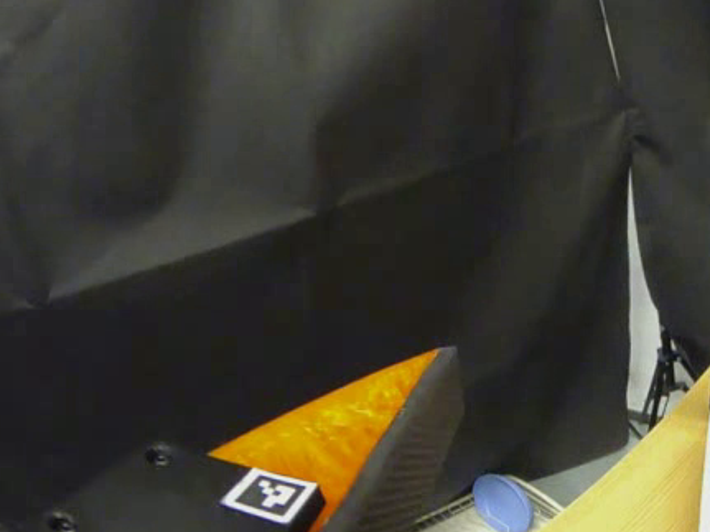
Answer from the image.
(1) Which is farther out, the spot at pixel x=663, y=290 or the spot at pixel x=602, y=88?
Solution: The spot at pixel x=663, y=290
(2) What distance separates the spot at pixel x=412, y=305 from the camera?
Solution: 0.768 metres
(3) Now find how far the spot at pixel x=663, y=290 is from the spot at pixel x=412, y=305.
Solution: 0.655 metres
(4) depth check: the spot at pixel x=490, y=348 vs the spot at pixel x=394, y=457, which is farther
Solution: The spot at pixel x=490, y=348
(5) At what distance from the camera does the spot at pixel x=249, y=114 appear?
Solution: 0.569 metres
(6) Estimate the camera's range to the spot at pixel x=702, y=315.
Solution: 0.994 metres
